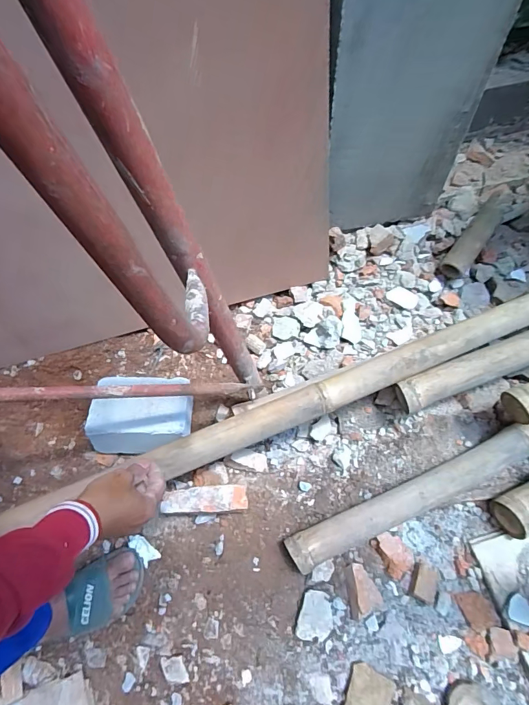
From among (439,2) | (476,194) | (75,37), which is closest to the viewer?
(75,37)

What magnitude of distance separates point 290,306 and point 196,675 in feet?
2.553

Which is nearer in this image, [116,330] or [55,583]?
[55,583]

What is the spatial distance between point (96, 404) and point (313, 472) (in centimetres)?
48.4

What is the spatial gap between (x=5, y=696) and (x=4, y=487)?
14.37 inches

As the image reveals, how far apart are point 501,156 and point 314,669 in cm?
131.0

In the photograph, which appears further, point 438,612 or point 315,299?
point 315,299

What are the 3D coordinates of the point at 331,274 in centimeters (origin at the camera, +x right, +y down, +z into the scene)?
(17.4, -20.3, 101.9)

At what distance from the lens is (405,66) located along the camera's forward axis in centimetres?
68.5

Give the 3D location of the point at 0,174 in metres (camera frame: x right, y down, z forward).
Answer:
(-0.451, -0.303, 0.669)

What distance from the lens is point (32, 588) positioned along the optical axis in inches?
12.68

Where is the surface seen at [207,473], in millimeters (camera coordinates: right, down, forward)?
(-121, 255, 828)

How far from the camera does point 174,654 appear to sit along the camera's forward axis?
695mm

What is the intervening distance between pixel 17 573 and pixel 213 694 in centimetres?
55.0

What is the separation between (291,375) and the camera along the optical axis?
3.137 ft

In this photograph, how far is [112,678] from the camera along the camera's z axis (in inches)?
26.81

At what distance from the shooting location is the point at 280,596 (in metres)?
0.735

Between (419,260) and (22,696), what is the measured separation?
47.62 inches

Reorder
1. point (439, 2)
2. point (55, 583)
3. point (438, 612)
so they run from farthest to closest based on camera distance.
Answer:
point (438, 612) > point (439, 2) > point (55, 583)

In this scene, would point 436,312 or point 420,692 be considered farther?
point 436,312

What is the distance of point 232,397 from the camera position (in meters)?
0.931

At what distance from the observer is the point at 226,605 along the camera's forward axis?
0.730 m

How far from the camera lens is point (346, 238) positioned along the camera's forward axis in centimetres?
102.8
